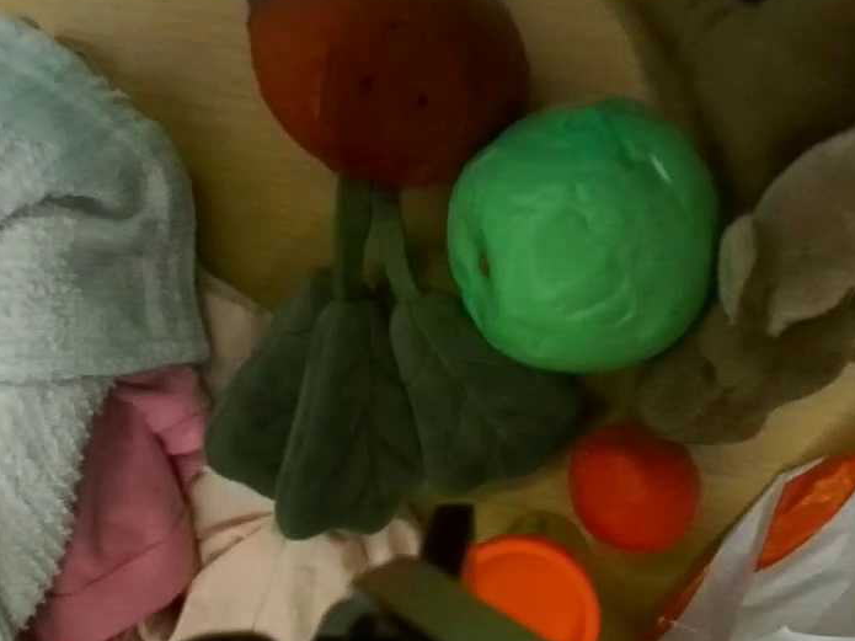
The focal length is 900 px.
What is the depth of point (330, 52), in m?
0.250
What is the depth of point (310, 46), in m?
0.250
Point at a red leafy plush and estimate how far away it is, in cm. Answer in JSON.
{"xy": [386, 74], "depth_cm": 25.4}
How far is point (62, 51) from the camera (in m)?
0.283
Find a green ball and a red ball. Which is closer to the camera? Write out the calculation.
Green ball: at (584, 234), depth ≈ 23.9 cm
Red ball: at (634, 490), depth ≈ 29.8 cm
Comparison: 23.9 < 29.8
Closer: green ball
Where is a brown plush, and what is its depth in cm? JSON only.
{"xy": [842, 226], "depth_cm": 23.1}
